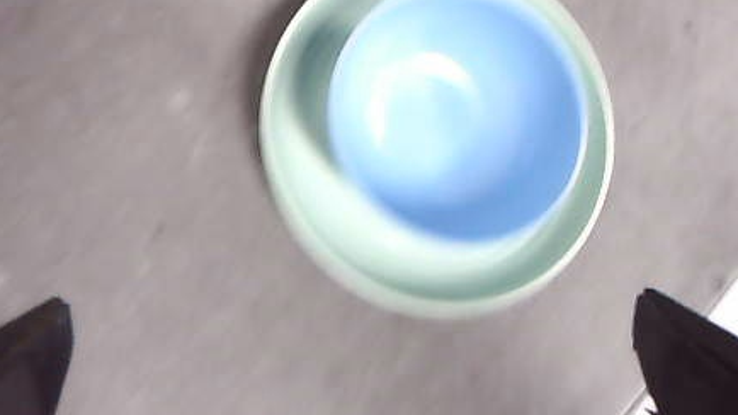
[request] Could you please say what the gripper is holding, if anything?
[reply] Nothing
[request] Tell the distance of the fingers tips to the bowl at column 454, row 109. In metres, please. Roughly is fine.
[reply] Approximately 0.33 m
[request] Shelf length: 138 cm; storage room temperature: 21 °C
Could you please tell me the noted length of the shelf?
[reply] 138 cm
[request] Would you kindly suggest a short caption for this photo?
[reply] Nested dishes on a grey surface
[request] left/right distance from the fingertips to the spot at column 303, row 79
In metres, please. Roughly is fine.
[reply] 0.03 m to the left
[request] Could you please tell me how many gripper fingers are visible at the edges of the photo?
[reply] Two
